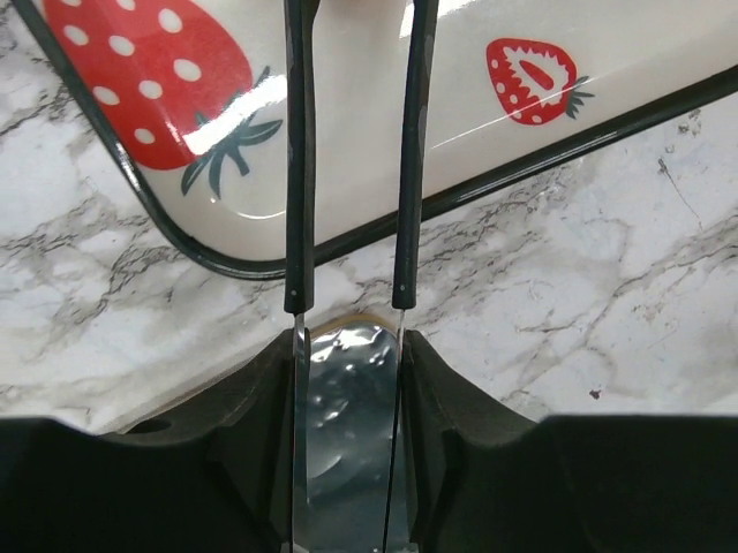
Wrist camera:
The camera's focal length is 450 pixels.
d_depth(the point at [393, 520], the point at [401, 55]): 0.104 meters
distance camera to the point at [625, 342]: 0.233 meters
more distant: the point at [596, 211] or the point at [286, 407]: the point at [596, 211]
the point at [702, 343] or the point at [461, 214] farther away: the point at [702, 343]
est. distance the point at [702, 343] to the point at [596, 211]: 0.103 meters
